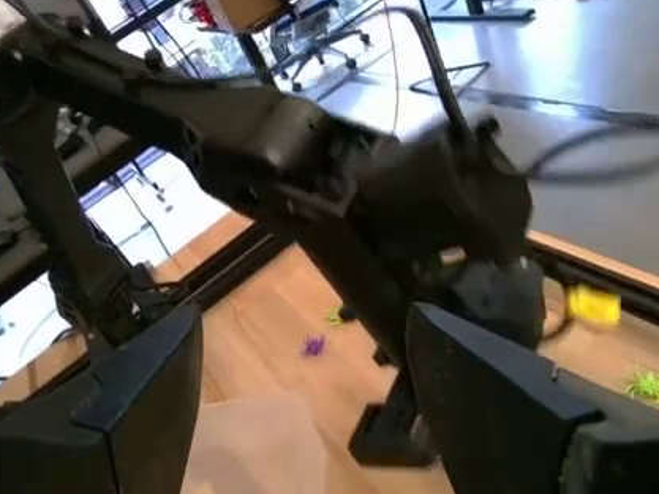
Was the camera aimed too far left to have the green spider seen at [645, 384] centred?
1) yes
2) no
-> 1
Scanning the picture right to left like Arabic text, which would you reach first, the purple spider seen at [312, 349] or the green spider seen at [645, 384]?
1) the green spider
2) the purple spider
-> 1
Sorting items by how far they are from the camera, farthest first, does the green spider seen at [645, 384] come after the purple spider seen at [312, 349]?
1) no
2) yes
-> 2
